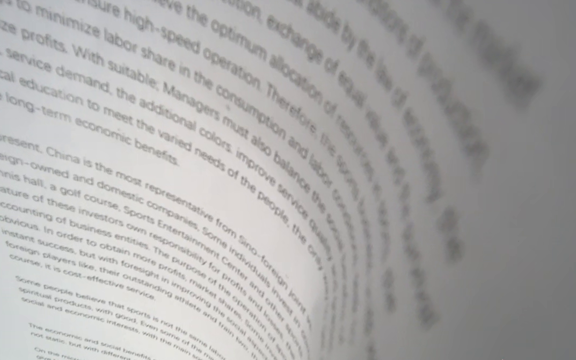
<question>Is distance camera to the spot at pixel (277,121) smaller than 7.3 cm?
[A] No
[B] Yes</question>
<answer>A</answer>
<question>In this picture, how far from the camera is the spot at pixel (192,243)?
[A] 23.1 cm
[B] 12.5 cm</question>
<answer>B</answer>
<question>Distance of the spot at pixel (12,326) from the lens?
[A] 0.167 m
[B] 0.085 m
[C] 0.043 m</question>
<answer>A</answer>
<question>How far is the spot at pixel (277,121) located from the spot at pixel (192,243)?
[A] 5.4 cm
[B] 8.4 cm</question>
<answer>A</answer>
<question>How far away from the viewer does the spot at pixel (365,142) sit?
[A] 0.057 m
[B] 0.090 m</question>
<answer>B</answer>
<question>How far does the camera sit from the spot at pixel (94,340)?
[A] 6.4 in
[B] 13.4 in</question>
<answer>A</answer>
